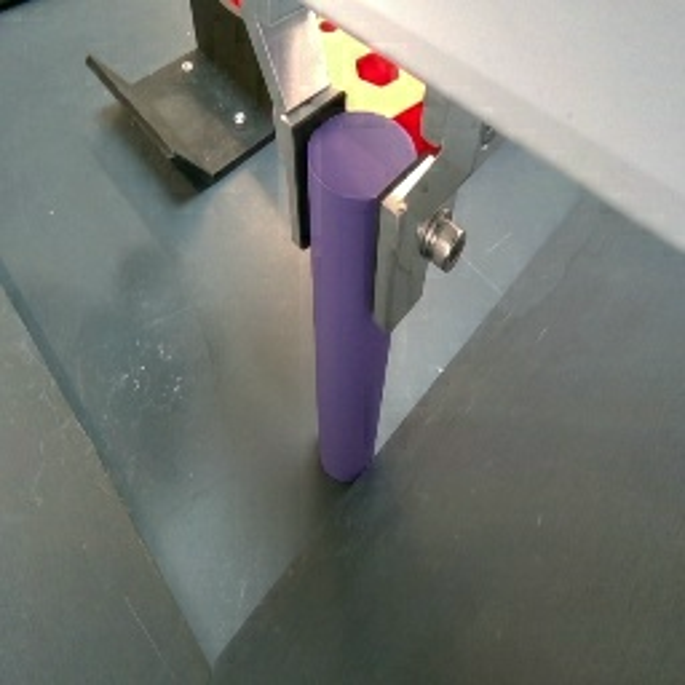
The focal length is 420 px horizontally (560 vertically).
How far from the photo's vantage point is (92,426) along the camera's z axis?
240 mm

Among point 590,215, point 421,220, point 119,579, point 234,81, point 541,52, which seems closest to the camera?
point 541,52

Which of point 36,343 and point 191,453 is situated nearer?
point 191,453

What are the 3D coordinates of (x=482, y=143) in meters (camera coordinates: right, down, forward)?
(0.034, -0.035, 0.096)

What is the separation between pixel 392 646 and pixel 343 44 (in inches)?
12.43

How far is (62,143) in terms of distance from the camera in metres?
0.337

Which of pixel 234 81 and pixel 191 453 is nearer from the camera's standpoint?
pixel 191 453

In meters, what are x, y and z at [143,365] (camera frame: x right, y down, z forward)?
(-0.119, 0.011, 0.258)

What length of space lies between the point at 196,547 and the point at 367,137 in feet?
0.576

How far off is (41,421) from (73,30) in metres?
0.336

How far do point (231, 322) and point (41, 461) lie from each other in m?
0.117

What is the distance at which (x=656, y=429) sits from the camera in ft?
0.481

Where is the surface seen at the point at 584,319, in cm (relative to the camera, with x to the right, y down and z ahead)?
(12.9, -0.9, 21.4)

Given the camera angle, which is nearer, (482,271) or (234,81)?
(482,271)

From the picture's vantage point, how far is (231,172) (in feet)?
1.089

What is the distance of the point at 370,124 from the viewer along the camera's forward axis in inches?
5.14

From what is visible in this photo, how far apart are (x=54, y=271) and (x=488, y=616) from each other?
0.991ft

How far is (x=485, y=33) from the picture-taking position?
6.7cm

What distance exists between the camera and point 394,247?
0.382ft

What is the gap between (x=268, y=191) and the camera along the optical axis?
32.6 cm

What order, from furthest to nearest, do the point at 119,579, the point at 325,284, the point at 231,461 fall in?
the point at 231,461 → the point at 119,579 → the point at 325,284

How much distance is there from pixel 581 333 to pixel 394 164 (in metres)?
0.140

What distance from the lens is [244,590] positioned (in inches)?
8.25
